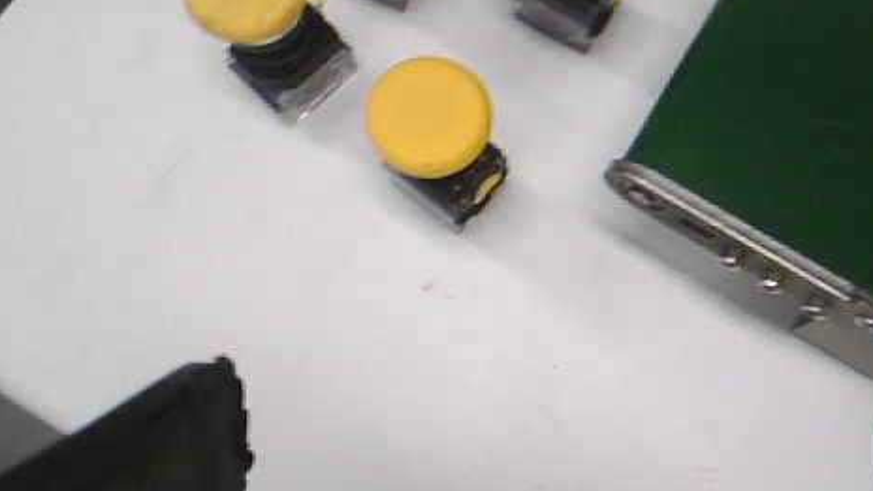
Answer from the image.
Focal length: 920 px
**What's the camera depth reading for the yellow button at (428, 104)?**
approximately 275 mm

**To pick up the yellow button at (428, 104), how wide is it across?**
approximately 37 mm

